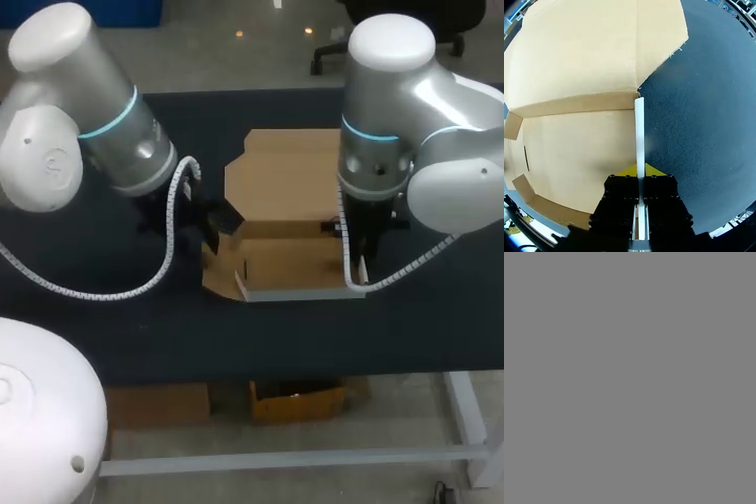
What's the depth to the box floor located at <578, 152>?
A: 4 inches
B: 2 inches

A

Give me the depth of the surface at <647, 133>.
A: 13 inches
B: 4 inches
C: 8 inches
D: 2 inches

B

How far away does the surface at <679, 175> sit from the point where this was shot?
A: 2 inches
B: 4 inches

B

